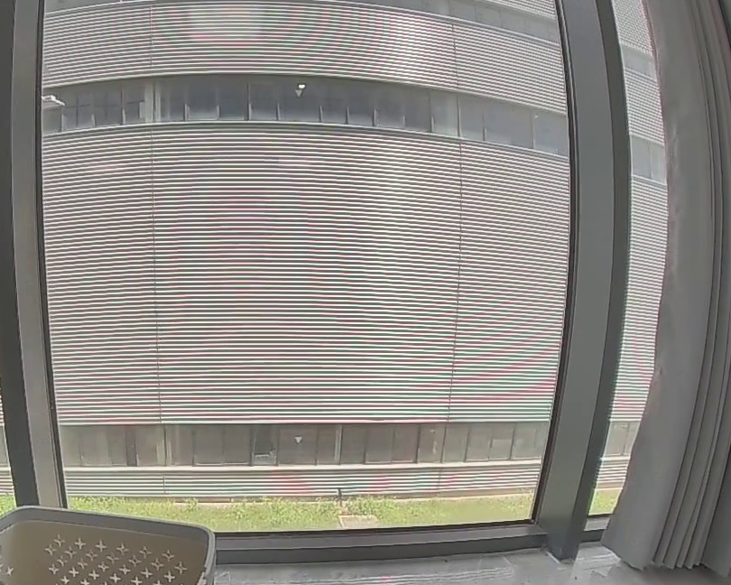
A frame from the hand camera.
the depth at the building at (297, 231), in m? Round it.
1.17 meters
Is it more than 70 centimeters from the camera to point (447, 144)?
yes
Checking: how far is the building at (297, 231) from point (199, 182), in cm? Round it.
26 centimeters
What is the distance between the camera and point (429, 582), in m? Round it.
1.08 meters
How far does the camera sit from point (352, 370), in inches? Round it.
48 inches
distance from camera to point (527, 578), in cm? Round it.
114 centimeters
